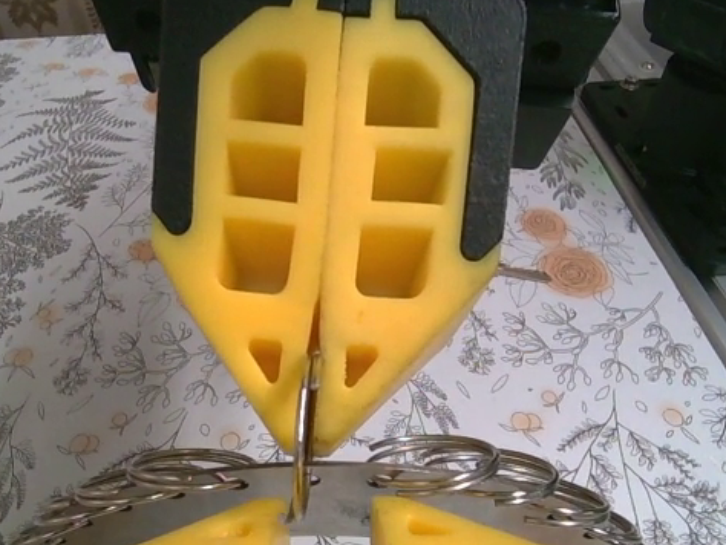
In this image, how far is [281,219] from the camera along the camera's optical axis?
8.5 cm

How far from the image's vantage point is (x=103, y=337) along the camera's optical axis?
0.999 ft

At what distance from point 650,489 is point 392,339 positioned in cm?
22.0

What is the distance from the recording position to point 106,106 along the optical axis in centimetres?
47.0

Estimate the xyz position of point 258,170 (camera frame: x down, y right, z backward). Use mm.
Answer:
(-15, -16, -90)

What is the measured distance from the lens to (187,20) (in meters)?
0.086

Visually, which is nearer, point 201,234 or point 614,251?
point 201,234

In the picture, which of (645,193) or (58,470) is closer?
(58,470)

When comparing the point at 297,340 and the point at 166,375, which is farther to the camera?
the point at 166,375

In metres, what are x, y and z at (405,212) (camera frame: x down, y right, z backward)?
(-0.009, 0.006, -0.086)

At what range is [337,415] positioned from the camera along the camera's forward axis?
8.5 centimetres

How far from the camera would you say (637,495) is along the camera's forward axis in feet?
0.824

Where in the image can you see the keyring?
(54, 539)

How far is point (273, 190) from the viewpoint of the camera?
0.092 meters

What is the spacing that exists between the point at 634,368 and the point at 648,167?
0.161 meters

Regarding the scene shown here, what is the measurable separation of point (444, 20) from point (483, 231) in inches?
1.21

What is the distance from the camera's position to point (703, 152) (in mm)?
378
